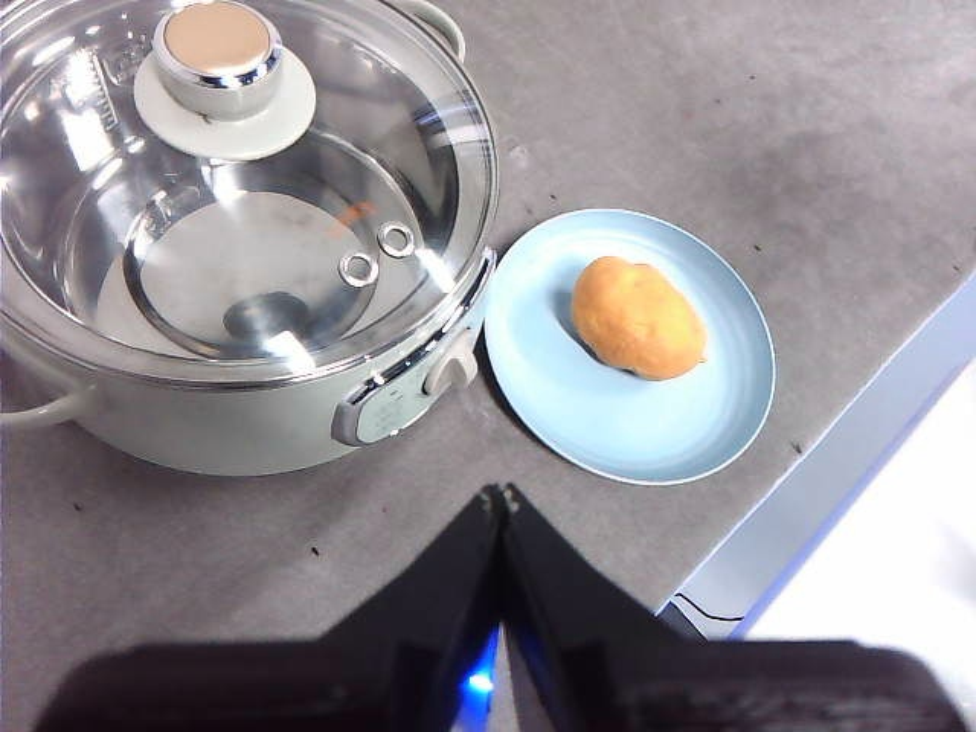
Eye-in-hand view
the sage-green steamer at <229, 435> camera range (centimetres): 31
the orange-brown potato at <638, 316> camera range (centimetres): 42
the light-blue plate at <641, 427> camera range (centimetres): 44
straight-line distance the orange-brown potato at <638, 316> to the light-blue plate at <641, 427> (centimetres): 7
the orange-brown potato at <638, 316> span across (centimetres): 7
